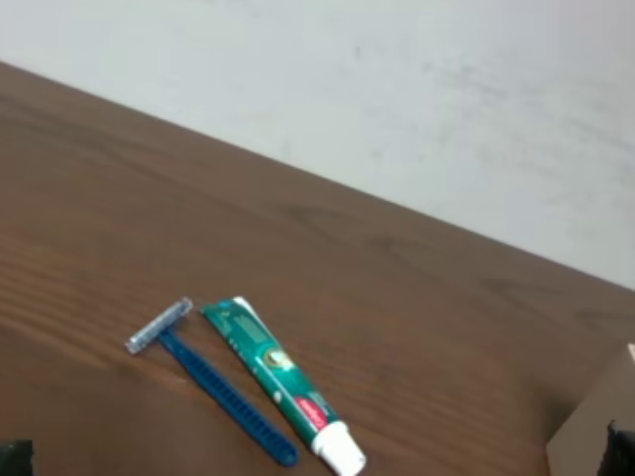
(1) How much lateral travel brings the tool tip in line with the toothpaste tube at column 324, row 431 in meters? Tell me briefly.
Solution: It's 0.009 m to the right.
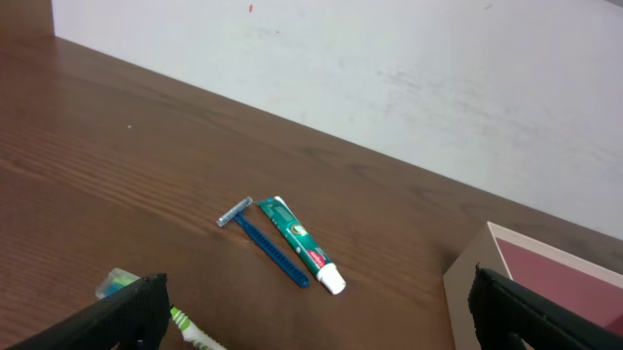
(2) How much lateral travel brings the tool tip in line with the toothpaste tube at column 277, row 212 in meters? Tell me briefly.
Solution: It's 0.042 m to the left.
